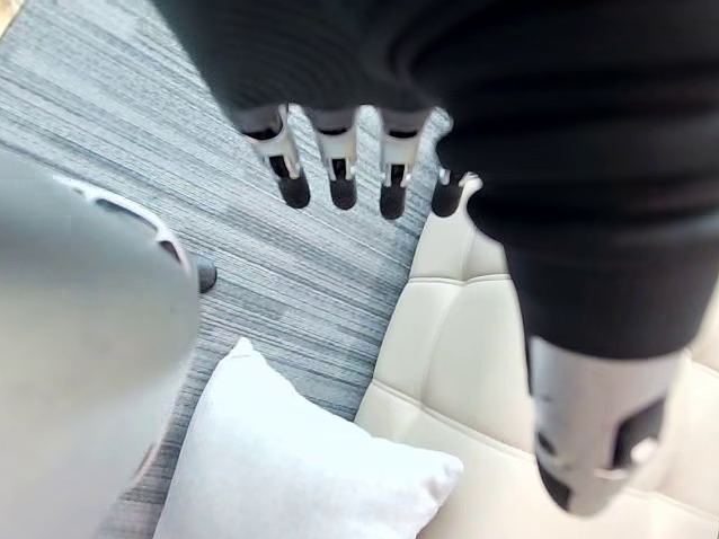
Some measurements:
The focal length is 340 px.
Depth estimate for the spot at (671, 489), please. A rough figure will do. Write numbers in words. forty centimetres
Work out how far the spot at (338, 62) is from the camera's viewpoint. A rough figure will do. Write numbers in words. eight centimetres
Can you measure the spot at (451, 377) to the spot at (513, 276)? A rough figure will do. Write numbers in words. thirty-six centimetres
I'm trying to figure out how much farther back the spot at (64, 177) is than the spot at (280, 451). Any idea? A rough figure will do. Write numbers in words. ten centimetres
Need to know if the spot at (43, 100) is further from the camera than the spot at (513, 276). yes
